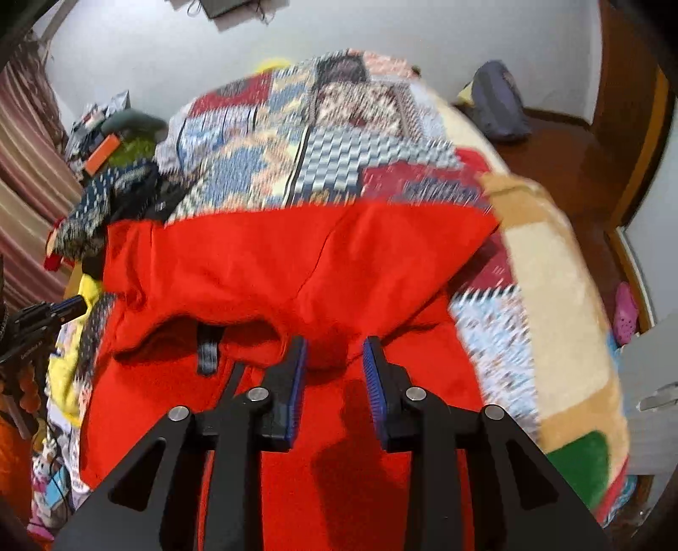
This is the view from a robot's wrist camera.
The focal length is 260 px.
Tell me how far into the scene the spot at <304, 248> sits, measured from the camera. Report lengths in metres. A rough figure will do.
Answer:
0.25 m
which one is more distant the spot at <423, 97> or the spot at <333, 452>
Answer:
The spot at <423, 97>
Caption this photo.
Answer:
Robot gripper over red clothing on a patchwork-covered bed
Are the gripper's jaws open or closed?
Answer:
The gripper's jaws are open.
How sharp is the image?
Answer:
Somewhat soft and smeared
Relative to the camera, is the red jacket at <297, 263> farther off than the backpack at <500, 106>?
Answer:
No
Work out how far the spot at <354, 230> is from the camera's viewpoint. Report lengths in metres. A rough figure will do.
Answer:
0.24 m
